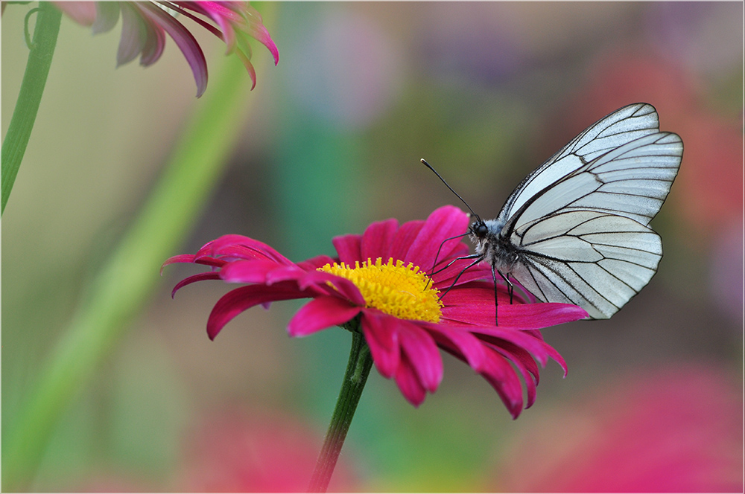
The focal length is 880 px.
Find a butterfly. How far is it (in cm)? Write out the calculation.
Position in the image: (585, 216)
Edges: (512, 294), (666, 132)
Span in the image = √((666 − 512)² + (294 − 132)²) = 224 px
Actual span ≈ 4.2 cm
Depth = focal length × actual span / span in the image = 880 × 4.2 / 224 = 16.5 cm
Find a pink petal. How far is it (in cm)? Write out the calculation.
Position in the image: (509, 315)
Edges: (442, 300), (585, 316)
Span in the image = √((585 − 442)² + (316 − 300)²) = 144 px
Actual span ≈ 2.4 cm
Depth = focal length × actual span / span in the image = 880 × 2.4 / 144 = 14.7 cm
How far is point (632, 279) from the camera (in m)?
0.166
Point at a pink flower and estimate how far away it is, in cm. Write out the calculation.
Position in the image: (396, 301)
Edges: (170, 260), (563, 361)
Span in the image = √((563 − 170)² + (361 − 260)²) = 406 px
Actual span ≈ 5.9 cm
Depth = focal length × actual span / span in the image = 880 × 5.9 / 406 = 12.8 cm
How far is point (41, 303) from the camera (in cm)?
22.2
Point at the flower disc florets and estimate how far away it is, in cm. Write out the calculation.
Position in the image: (392, 289)
Edges: (321, 266), (442, 306)
Span in the image = √((442 − 321)² + (306 − 266)²) = 127 px
Actual span ≈ 2.0 cm
Depth = focal length × actual span / span in the image = 880 × 2.0 / 127 = 13.9 cm
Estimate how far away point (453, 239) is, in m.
0.168
